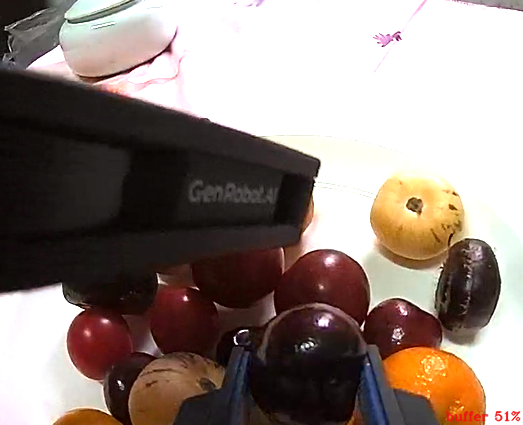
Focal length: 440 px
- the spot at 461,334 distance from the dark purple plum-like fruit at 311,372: 103 millimeters
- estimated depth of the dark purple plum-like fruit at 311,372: 101 millimeters
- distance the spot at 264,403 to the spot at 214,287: 76 millimeters
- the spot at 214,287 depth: 179 millimeters
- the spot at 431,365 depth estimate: 125 millimeters
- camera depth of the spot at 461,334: 170 millimeters
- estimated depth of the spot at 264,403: 108 millimeters
